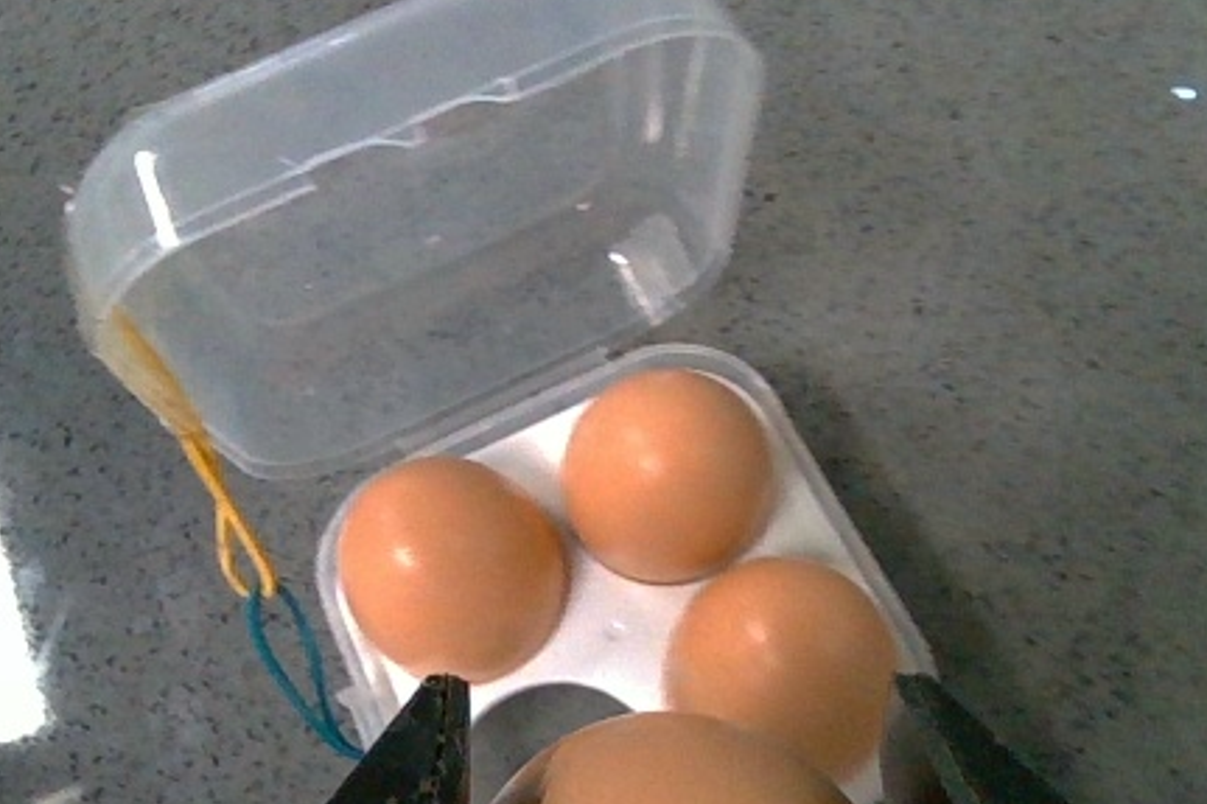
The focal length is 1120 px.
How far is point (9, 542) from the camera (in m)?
0.27
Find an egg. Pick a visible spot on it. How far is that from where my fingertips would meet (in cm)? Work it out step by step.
Where the fingertips would meet: pixel (649, 715), depth: about 10.0 cm
Egg: pixel (452, 561), depth: about 20.1 cm
Forward = object depth - fingertip depth = 20.1 - 10.0 = 10.1 cm
Right of the fingertips: about -2.7 cm
Down from the fingertips: about -0.5 cm
Distance = sqrt(forward^2 + right^2 + down^2) = sqrt(10.1^2 + (-2.7)^2 + (-0.5)^2) = 10.5 cm
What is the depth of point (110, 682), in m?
0.26
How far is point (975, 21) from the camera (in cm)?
30.4
